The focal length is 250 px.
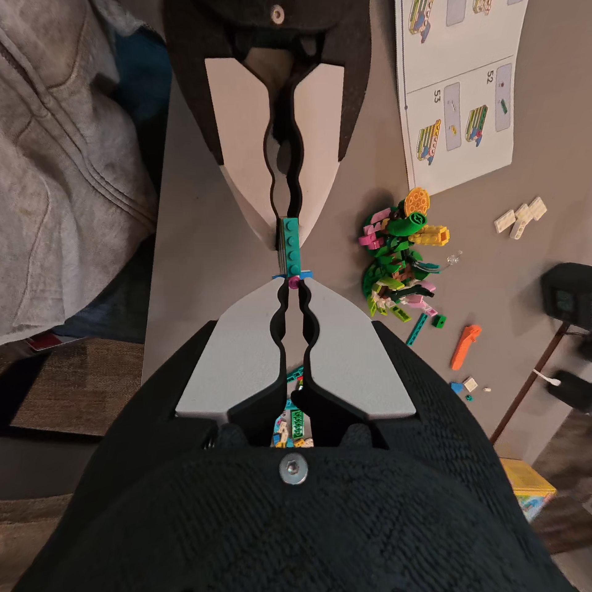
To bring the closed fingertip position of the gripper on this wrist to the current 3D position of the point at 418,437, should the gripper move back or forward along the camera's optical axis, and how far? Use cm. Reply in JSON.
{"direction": "back", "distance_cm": 8.6}

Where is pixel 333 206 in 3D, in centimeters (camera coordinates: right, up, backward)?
(3.8, 8.9, -24.7)

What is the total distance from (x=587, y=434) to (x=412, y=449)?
132.29 inches

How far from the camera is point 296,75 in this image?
129 mm

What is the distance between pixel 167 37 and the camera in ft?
0.329

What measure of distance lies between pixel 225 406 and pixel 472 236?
34.0 cm

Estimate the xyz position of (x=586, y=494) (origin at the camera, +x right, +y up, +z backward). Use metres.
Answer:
(2.961, -2.027, -2.533)

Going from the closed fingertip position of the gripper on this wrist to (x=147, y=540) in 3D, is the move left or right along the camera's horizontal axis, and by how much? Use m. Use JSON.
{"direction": "left", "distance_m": 0.024}

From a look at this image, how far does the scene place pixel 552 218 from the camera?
12.36 inches

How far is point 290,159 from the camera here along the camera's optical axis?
149 millimetres

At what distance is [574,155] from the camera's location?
28.9cm

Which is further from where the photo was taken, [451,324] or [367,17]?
[451,324]

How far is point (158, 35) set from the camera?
0.272 meters

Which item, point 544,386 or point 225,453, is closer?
point 225,453

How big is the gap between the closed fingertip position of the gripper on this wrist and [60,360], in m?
1.204

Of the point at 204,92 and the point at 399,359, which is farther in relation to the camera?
the point at 204,92

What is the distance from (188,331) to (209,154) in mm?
167

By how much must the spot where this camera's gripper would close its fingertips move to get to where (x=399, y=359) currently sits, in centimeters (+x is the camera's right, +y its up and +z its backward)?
(3.4, -2.8, 6.5)

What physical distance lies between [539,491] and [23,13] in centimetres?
79.6

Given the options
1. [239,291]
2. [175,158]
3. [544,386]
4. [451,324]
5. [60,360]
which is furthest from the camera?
[60,360]

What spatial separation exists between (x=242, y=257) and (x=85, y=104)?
14.3 cm

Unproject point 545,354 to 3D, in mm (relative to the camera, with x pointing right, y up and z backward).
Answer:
(411, -96, -409)

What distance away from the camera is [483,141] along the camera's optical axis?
0.258 metres

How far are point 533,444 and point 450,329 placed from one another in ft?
1.329

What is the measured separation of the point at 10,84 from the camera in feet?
0.369

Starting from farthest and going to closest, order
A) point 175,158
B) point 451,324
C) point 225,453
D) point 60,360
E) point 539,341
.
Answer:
point 60,360, point 539,341, point 451,324, point 175,158, point 225,453

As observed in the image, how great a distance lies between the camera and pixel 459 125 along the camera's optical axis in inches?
9.72
